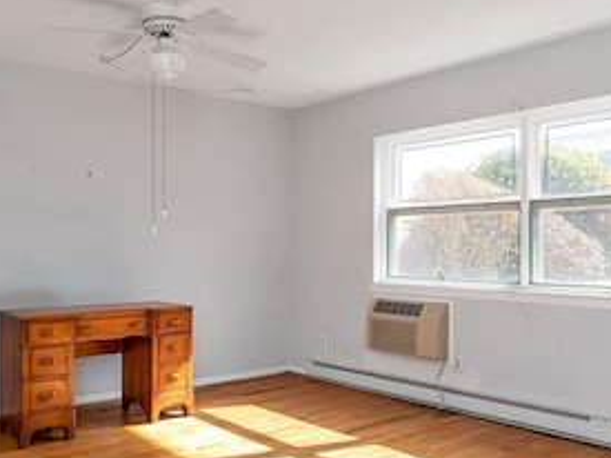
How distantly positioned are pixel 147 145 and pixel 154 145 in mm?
60

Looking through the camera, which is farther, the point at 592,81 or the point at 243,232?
the point at 243,232

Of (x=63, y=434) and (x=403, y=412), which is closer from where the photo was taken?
(x=63, y=434)

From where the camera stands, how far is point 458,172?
4.90 m

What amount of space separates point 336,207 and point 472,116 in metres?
1.43

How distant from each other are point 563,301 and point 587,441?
0.85 metres

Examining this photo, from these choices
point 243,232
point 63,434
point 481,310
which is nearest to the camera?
point 63,434

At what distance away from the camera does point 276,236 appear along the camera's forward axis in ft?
19.3

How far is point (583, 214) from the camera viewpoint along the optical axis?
421 cm

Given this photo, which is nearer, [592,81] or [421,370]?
[592,81]

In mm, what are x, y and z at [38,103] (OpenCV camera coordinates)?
(-1887, -879, 4341)

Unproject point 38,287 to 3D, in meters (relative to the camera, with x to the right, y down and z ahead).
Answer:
(-1.90, 0.42, 4.30)

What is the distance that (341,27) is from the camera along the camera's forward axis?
386cm

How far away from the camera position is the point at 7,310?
4002 millimetres

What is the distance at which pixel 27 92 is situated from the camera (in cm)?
429

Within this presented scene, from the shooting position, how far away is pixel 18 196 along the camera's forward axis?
4218mm

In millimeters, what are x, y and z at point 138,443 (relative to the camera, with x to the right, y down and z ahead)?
(-1008, 1292, 3673)

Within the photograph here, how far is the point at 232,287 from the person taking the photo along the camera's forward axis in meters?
5.52

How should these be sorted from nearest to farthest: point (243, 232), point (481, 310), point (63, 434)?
1. point (63, 434)
2. point (481, 310)
3. point (243, 232)

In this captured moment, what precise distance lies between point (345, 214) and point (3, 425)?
314cm

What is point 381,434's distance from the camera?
13.2ft

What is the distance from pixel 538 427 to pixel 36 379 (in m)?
3.18

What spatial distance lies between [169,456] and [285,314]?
2.61 m
